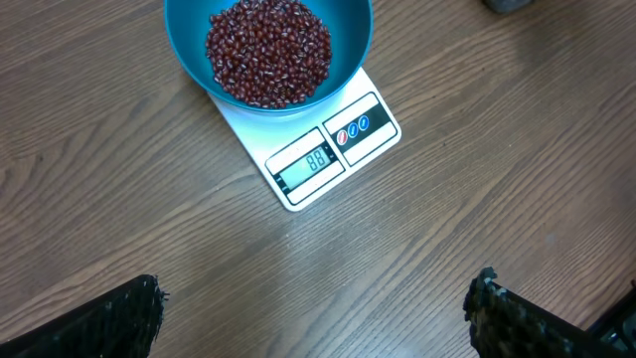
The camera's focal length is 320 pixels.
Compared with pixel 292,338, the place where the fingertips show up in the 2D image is higher.
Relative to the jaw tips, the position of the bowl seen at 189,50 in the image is higher.
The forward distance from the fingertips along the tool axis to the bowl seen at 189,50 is 22.5cm.
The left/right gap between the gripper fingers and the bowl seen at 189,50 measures 11.1cm to the left.
